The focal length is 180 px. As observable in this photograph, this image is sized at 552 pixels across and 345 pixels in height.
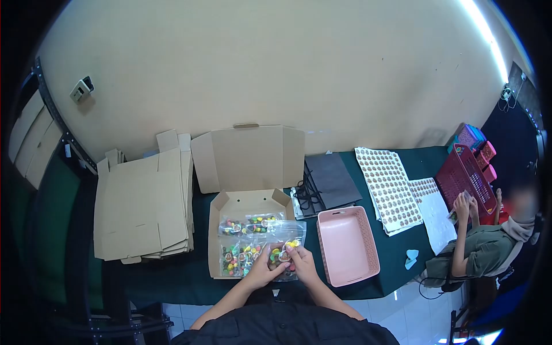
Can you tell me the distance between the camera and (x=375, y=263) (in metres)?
0.595

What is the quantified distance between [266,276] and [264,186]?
19.54 inches

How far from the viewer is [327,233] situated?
2.159 ft

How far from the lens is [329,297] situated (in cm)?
35.6

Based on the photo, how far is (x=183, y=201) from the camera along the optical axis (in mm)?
515

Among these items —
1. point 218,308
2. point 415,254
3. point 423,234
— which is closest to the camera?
point 218,308

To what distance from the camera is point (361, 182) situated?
33.49 inches

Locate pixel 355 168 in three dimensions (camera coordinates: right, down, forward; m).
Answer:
(0.420, -0.037, 0.908)

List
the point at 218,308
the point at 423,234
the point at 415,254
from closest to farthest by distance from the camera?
1. the point at 218,308
2. the point at 415,254
3. the point at 423,234

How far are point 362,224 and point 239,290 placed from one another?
0.606 meters

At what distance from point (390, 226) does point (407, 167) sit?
1.710 ft

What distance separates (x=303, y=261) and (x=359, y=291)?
1.310ft

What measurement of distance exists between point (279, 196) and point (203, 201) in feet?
1.168

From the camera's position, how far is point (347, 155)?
3.132ft

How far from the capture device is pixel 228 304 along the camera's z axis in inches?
13.33

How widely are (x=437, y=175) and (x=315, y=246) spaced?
122.4 cm

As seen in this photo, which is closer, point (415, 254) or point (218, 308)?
point (218, 308)

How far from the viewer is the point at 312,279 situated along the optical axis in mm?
372

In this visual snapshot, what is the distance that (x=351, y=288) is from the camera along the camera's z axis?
0.549m

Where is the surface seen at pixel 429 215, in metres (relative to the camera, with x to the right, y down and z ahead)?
(0.913, 0.245, 0.757)

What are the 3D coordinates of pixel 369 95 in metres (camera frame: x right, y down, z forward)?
(0.451, -0.401, 0.733)

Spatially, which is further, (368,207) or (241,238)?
(368,207)
